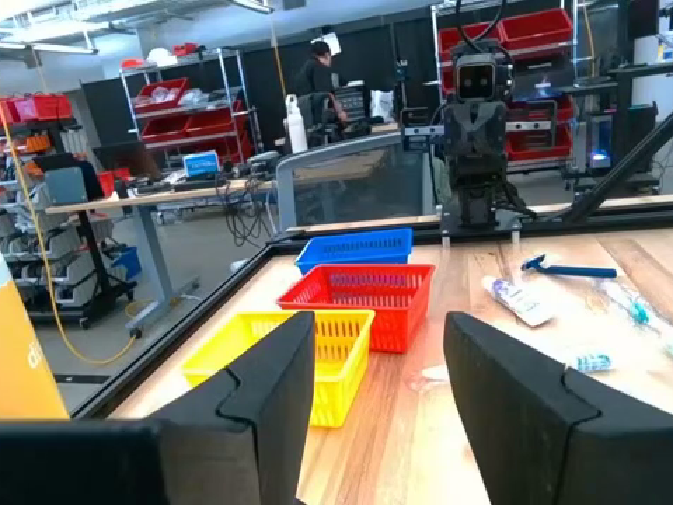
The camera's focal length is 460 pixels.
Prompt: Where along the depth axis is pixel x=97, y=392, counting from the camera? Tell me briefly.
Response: Pixel x=97, y=392 is at a depth of 44.6 cm.

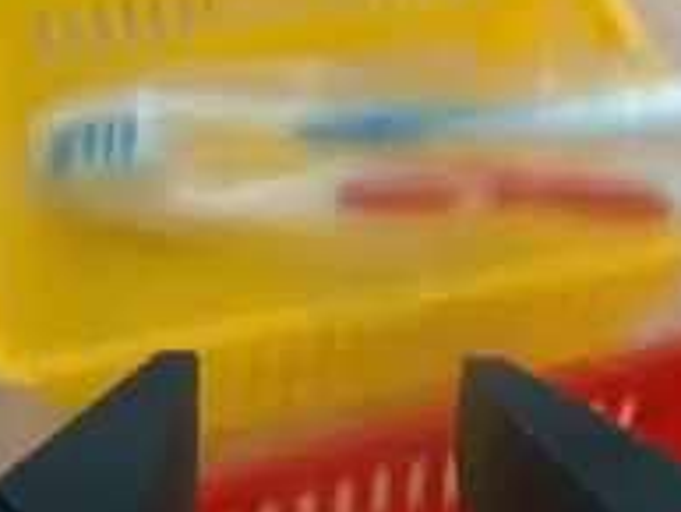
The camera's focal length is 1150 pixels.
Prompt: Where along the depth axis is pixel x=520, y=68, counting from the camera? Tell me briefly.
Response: Pixel x=520, y=68 is at a depth of 30.3 cm.

